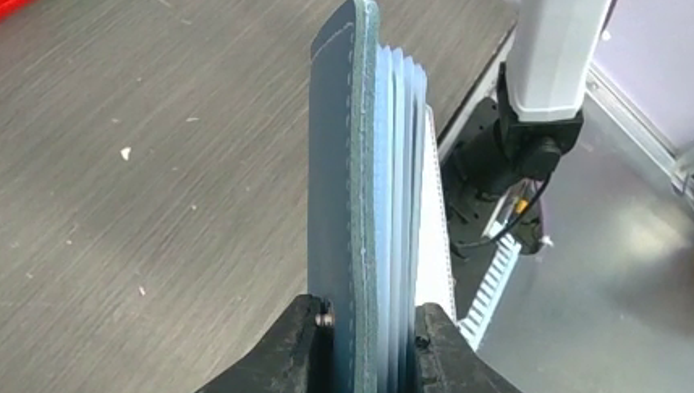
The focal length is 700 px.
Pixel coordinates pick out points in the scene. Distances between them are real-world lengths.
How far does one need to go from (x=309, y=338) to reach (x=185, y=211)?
16.96 inches

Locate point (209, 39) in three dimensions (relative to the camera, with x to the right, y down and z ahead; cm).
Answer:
(-11.7, -13.4, 60.9)

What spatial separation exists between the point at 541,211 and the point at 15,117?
1.641 ft

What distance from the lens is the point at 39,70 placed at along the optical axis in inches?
20.40

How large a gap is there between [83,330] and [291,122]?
25.4 cm

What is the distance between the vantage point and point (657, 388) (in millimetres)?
716

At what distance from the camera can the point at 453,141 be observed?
28.04 inches

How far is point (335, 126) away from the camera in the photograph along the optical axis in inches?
4.73

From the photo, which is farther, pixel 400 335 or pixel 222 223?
pixel 222 223

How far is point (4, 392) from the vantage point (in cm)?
41.8

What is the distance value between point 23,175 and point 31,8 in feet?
0.46

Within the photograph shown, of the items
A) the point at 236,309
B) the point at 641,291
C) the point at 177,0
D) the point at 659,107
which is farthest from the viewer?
the point at 659,107

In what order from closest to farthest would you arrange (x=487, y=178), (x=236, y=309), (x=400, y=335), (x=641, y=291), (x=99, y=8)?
1. (x=400, y=335)
2. (x=236, y=309)
3. (x=99, y=8)
4. (x=487, y=178)
5. (x=641, y=291)

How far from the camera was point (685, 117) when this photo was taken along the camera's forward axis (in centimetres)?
88.2

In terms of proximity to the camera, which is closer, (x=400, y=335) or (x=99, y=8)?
(x=400, y=335)

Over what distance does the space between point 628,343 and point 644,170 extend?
257mm

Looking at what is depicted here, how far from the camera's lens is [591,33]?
469 millimetres

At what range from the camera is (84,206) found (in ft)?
1.62

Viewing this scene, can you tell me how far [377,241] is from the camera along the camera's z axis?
113 mm

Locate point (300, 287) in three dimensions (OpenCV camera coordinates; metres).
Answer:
(-0.036, 0.072, 0.551)

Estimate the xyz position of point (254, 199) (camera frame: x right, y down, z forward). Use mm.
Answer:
(-73, 3, 565)

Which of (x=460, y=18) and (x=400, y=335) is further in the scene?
(x=460, y=18)

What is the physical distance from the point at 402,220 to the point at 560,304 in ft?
2.04
